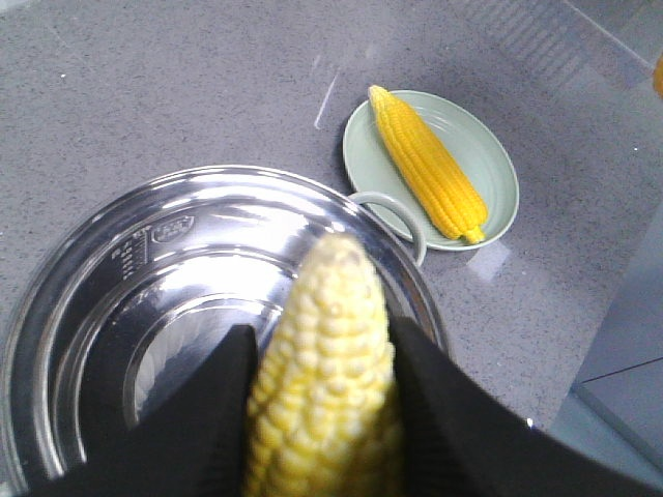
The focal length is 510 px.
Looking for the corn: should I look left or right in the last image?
Right

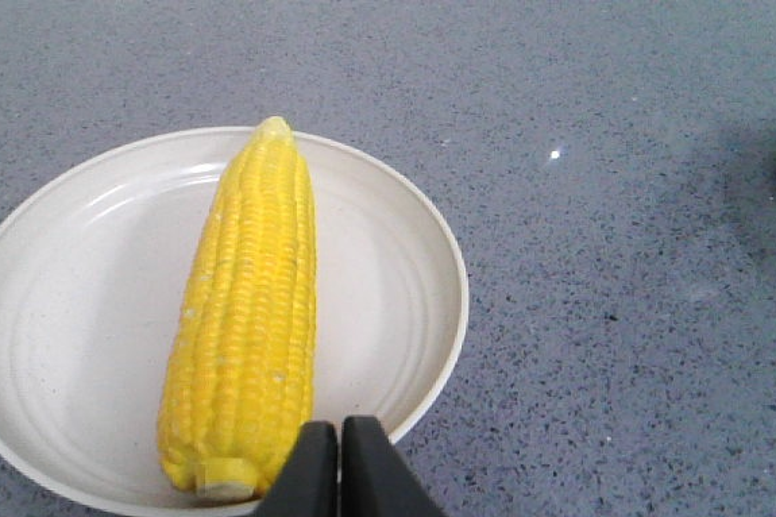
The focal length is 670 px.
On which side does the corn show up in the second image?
Left

